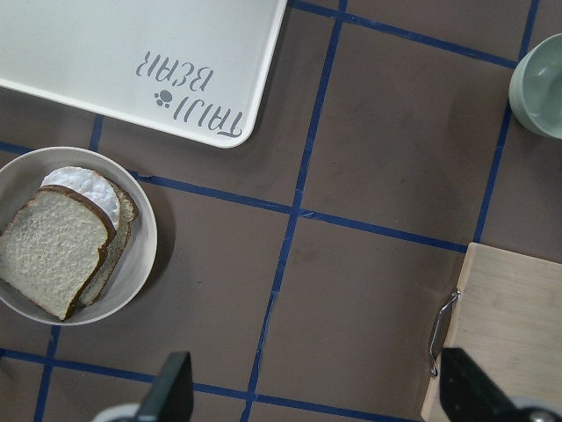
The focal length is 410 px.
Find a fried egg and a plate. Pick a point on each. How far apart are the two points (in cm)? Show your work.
Fried egg: pixel (84, 180), depth ≈ 44.8 cm
Plate: pixel (22, 175), depth ≈ 46.0 cm
Difference across the image ≈ 7.7 cm
Depth difference = 46.0 - 44.8 = 1.2 cm
Straight-line distance = sqrt(difference across the image^2 + depth difference^2) = sqrt(7.7^2 + 1.2^2) = 7.8 cm
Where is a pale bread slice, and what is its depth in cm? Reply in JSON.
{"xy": [127, 207], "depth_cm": 46.3}
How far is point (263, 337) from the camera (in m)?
0.505
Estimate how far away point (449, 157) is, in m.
0.508
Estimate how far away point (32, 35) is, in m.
0.453
